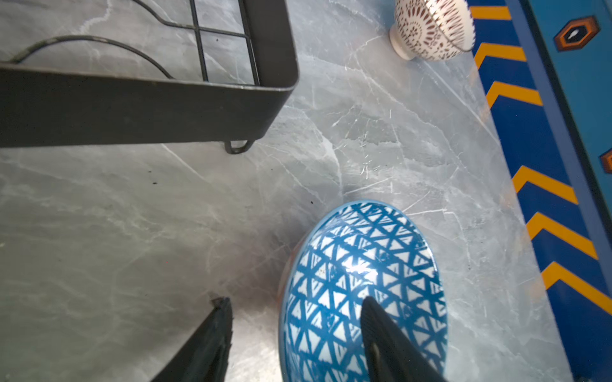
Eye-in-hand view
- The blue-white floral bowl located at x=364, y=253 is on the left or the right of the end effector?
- right
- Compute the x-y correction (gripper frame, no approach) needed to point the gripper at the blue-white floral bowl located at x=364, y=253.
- right by 0.052 m / down by 0.029 m
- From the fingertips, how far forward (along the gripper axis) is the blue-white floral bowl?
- 0.064 m
